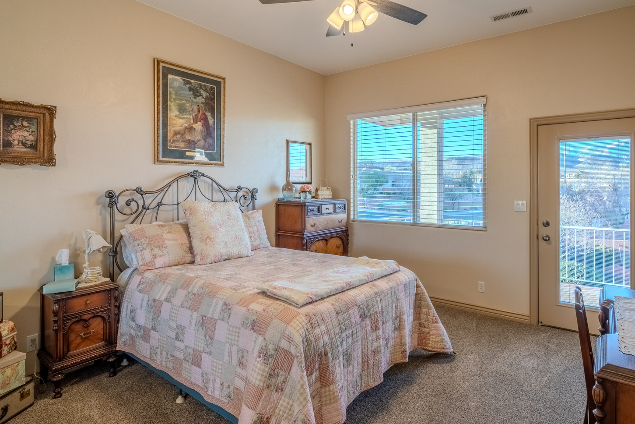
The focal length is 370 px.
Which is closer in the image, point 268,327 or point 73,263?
point 268,327

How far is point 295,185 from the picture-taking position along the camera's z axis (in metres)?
4.83

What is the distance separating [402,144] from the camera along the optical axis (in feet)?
15.1

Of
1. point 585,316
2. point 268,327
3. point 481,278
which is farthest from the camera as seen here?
point 481,278

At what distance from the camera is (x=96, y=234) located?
9.61 feet

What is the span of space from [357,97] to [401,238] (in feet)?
6.45

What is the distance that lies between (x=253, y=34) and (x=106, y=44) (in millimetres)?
1407

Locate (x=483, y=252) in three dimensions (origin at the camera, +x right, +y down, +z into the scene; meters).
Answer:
(1.82, 0.43, 4.01)

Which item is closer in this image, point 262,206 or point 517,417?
point 517,417

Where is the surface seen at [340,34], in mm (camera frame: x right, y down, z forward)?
(247, -1836, 3715)

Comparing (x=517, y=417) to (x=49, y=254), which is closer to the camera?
(x=517, y=417)

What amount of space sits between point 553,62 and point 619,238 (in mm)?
1757

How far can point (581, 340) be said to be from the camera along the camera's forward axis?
1.59 metres

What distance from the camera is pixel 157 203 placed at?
137 inches

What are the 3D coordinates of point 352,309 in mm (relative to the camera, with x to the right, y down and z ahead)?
(221, 580, 2277)

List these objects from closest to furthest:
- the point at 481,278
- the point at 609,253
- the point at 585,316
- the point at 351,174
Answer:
the point at 585,316
the point at 609,253
the point at 481,278
the point at 351,174

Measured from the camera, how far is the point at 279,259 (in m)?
3.30

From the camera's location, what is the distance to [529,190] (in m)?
3.65

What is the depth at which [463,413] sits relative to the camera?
2360 mm

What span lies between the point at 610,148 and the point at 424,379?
264 centimetres

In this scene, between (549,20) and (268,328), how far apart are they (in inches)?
147

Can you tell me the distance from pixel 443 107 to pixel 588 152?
1.50 m

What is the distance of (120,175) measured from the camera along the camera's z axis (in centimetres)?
323
